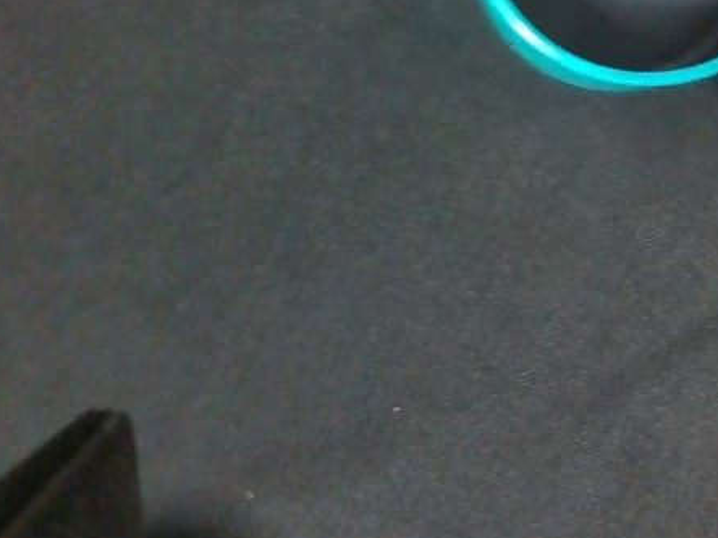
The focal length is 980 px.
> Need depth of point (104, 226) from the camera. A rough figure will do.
about 381 millimetres
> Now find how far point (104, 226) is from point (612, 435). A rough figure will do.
about 211 millimetres
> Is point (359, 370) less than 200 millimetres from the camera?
no
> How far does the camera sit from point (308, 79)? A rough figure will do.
about 365 millimetres
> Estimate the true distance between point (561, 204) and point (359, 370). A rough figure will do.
about 101 millimetres
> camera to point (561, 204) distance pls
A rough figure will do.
about 367 millimetres
